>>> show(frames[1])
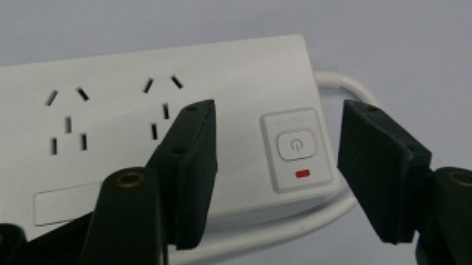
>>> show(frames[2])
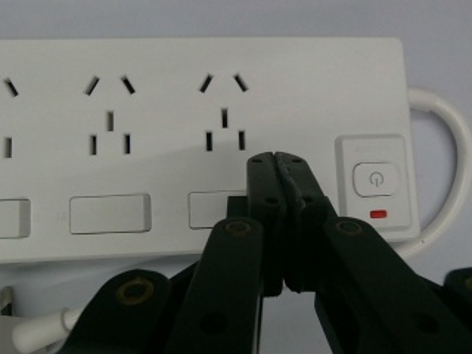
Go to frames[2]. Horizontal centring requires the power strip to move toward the right.
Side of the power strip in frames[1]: left.
